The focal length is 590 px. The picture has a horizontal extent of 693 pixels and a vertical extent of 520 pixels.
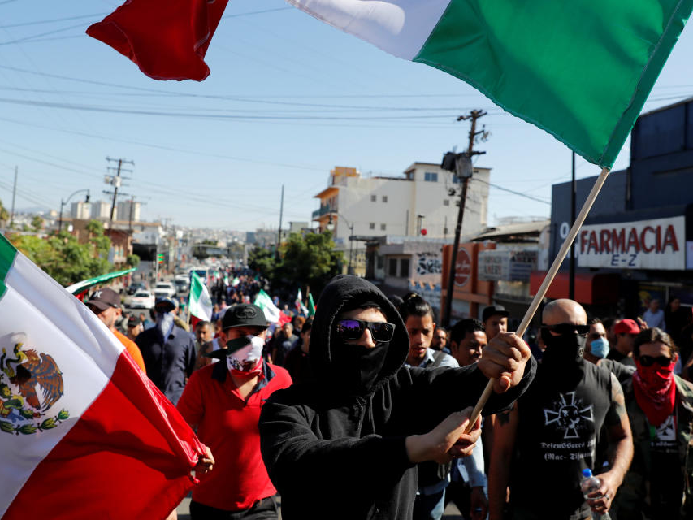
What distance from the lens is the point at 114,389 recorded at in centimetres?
271

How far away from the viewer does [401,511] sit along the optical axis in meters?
2.11

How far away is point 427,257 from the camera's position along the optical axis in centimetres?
3571

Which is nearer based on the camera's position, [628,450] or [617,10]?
[617,10]

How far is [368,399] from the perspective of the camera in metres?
2.23

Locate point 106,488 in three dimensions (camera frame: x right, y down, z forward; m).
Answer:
(-1.07, 1.02, 2.62)

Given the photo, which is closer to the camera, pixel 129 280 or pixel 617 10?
pixel 617 10

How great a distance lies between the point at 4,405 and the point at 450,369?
74.5 inches

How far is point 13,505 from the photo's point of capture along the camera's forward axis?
98.8 inches

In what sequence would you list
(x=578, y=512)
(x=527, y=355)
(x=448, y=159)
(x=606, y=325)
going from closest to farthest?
1. (x=527, y=355)
2. (x=578, y=512)
3. (x=606, y=325)
4. (x=448, y=159)

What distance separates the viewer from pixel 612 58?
6.69ft

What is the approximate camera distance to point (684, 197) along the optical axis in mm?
16190

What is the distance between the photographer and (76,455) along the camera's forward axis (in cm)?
261

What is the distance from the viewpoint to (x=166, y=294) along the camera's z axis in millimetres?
45736

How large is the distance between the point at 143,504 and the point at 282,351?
7.47 metres

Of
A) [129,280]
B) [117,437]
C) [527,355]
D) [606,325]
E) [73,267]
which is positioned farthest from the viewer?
[129,280]

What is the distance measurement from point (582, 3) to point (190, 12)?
163cm

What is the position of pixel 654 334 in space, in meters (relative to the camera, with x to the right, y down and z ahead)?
(2.25, 0.54, 4.38)

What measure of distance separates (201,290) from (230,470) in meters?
8.01

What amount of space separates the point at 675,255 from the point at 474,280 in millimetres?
15501

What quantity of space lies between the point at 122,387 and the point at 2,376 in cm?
49

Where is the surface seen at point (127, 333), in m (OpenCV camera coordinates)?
(-3.69, 1.24, 9.95)
